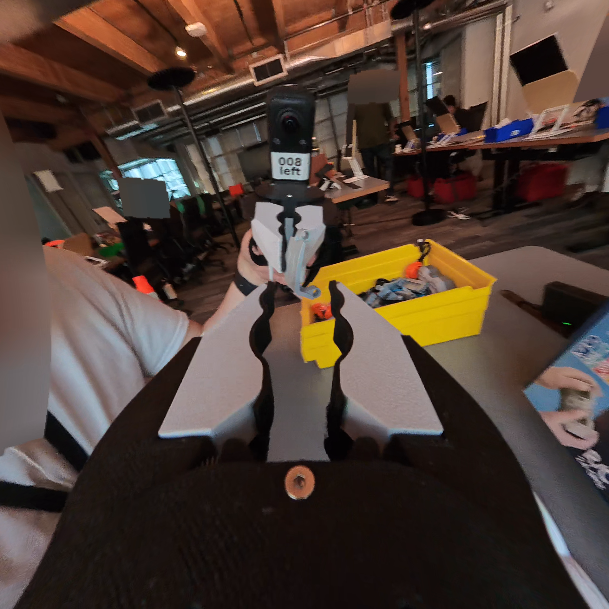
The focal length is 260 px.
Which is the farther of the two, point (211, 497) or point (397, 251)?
point (397, 251)

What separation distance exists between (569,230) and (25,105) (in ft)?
25.014

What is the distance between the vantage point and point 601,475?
7.87 inches

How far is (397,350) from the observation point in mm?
87

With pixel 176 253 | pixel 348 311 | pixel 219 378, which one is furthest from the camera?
pixel 176 253

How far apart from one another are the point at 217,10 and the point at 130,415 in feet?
21.191

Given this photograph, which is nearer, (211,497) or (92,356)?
(211,497)

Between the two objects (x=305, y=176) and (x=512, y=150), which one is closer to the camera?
(x=305, y=176)

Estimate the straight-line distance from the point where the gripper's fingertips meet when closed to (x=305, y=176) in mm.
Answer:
180

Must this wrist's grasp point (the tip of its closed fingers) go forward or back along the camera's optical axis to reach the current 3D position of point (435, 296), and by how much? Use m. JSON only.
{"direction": "forward", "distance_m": 0.208}

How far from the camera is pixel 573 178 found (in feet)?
6.997

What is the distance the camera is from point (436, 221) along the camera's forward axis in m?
2.938

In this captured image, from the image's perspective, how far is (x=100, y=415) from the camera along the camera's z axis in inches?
11.87

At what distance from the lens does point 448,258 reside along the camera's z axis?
1.509ft

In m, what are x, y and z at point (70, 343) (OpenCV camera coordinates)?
(-0.268, 0.045, 0.293)

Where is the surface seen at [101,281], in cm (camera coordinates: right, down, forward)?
(-28.3, -3.2, 35.6)

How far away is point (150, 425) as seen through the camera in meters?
0.065

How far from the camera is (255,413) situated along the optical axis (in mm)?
70

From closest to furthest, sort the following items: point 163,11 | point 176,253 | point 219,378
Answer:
point 219,378, point 176,253, point 163,11

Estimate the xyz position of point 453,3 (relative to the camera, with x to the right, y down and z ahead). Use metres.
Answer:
(2.740, -5.536, 4.702)

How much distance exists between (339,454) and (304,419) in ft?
0.235

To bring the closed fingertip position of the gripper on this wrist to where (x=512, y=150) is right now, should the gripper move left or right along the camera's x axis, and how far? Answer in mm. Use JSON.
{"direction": "right", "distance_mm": 1686}

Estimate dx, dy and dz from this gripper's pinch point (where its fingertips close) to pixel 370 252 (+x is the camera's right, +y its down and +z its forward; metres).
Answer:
(0.708, -0.543, 2.589)

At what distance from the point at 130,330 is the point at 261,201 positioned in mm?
283

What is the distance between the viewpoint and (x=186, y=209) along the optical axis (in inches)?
123.94

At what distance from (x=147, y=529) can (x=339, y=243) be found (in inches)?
70.06

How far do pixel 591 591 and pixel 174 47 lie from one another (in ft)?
23.537
